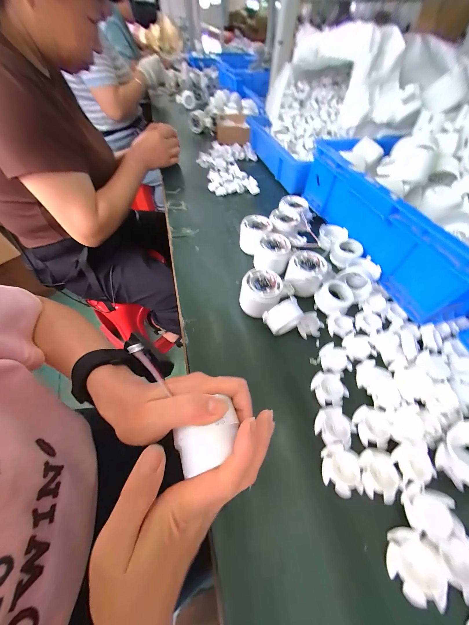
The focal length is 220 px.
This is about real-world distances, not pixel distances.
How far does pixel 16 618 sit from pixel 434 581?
30.9 cm

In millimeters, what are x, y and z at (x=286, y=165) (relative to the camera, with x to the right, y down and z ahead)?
(129, -362, 536)

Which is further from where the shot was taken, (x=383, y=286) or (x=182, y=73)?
(x=182, y=73)

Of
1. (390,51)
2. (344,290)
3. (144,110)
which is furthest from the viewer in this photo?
(144,110)

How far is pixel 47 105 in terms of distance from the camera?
366 mm

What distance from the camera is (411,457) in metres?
0.219

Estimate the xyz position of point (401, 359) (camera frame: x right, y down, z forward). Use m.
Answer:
(0.220, 0.062, 0.287)

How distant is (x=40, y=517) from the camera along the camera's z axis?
6.99 inches

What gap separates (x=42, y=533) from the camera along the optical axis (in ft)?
0.577

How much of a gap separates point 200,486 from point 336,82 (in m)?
0.908

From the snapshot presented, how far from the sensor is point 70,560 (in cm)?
20.8

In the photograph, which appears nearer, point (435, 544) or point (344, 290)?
point (435, 544)

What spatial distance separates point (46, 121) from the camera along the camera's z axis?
365 millimetres

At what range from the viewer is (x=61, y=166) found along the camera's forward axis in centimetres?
40.1

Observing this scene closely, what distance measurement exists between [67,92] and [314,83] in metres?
0.640

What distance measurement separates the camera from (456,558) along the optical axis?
0.185 m

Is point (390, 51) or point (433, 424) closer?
point (433, 424)

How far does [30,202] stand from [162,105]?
98.2 centimetres

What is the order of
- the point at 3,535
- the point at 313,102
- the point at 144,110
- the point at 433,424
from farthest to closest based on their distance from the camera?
the point at 144,110
the point at 313,102
the point at 433,424
the point at 3,535

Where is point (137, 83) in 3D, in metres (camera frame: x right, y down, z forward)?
(-0.422, -0.994, 0.941)

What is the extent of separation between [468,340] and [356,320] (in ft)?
0.475

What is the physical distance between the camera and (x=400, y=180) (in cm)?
38.6

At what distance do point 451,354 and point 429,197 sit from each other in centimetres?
28.2
